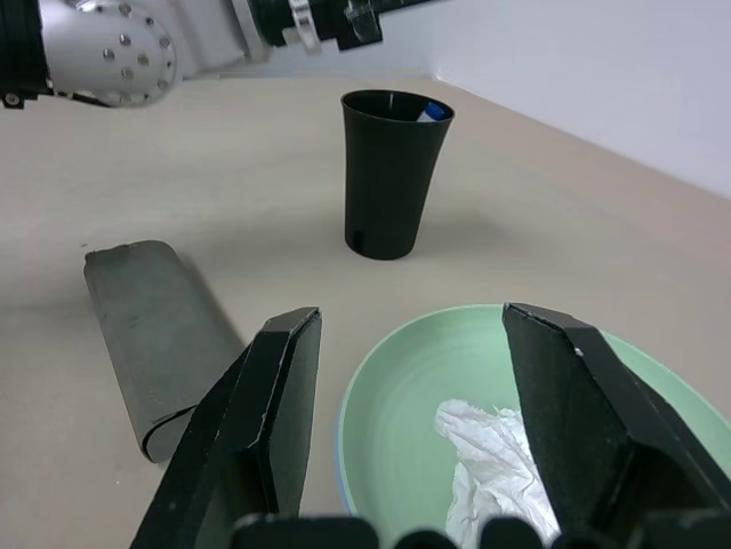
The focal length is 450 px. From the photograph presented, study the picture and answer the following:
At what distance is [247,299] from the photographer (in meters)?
0.29

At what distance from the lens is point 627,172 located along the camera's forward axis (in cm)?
57.7

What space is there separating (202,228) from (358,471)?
237mm

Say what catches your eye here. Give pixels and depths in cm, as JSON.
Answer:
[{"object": "blue-capped marker", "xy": [432, 111], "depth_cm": 31.5}]

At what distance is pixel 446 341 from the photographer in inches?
9.55

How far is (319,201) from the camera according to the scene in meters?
0.40

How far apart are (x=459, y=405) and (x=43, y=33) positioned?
0.26 m

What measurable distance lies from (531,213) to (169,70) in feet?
1.10

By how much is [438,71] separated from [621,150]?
0.42 meters

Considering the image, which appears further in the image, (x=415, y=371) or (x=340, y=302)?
(x=340, y=302)

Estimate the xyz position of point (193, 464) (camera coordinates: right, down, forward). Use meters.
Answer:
(-0.022, 0.025, 0.060)

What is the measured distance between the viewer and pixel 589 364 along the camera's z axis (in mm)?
69

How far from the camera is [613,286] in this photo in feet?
1.17

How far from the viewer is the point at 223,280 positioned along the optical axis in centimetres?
30.5

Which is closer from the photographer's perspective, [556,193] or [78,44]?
[78,44]

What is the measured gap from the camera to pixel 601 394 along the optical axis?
2.56 inches

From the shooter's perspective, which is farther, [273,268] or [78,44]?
[273,268]

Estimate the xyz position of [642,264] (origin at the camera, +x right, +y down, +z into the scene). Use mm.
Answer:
(247, -8, 390)
